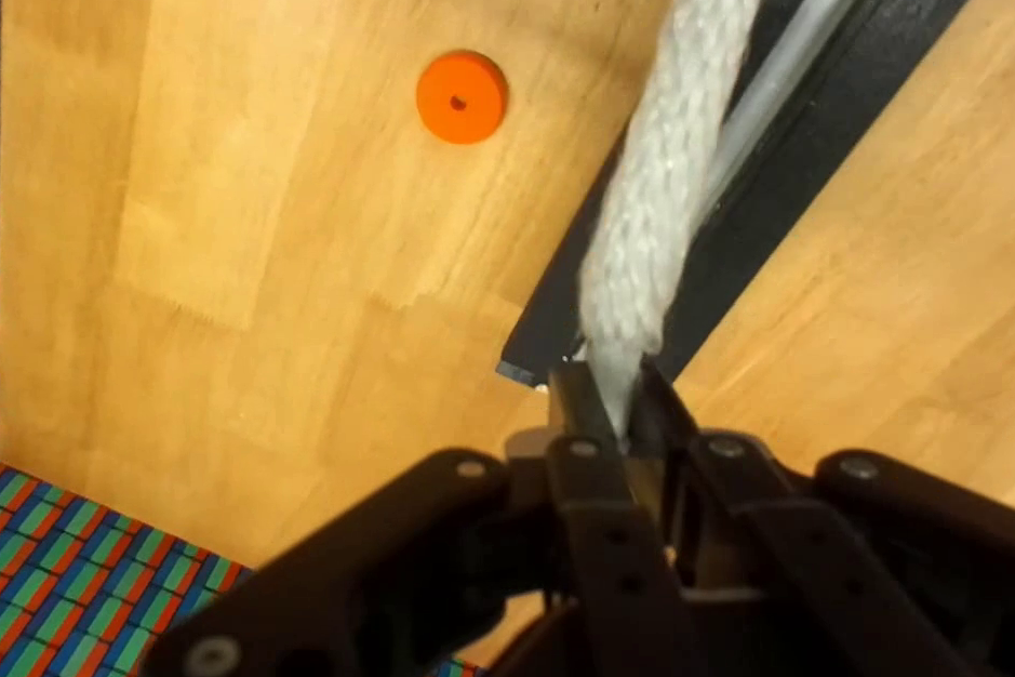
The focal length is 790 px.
For a two-finger grasp, how wide is the orange disc at column 463, row 90?
3.7 cm
